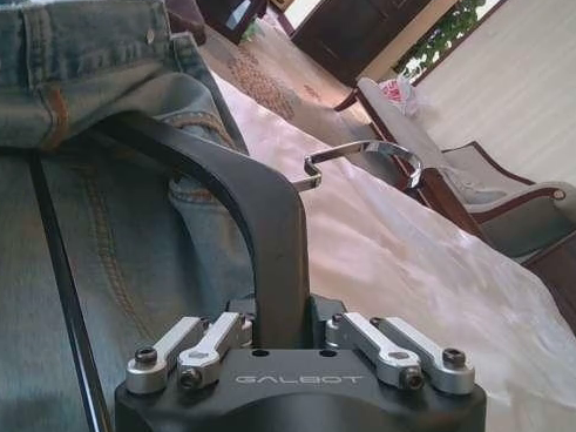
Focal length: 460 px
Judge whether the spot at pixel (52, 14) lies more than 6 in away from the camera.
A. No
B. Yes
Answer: B
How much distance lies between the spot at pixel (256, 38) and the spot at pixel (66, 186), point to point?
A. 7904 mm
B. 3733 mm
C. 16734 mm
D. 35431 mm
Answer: B
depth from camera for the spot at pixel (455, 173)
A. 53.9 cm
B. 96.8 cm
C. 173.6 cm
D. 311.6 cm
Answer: D
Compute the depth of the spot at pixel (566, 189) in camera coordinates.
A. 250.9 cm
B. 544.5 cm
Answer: A
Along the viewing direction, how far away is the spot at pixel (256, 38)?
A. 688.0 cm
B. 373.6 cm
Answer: B
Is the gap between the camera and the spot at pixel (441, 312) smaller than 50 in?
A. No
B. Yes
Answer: B
